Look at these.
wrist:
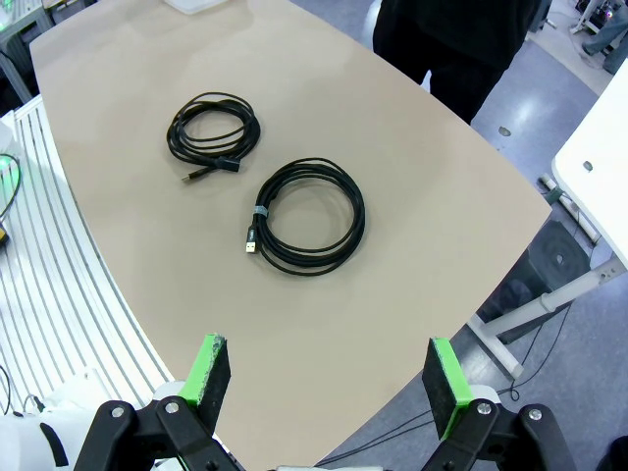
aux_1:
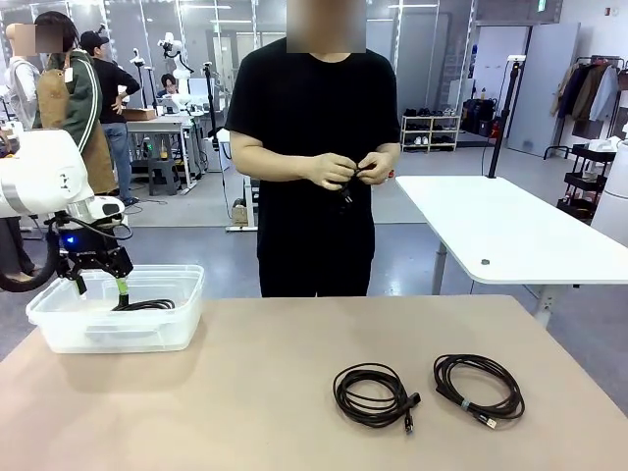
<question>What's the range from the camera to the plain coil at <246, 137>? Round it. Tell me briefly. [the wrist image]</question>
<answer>The plain coil at <246, 137> sits about 51 centimetres away.</answer>
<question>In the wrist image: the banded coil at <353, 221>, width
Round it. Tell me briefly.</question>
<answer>It's about 14 centimetres across.</answer>
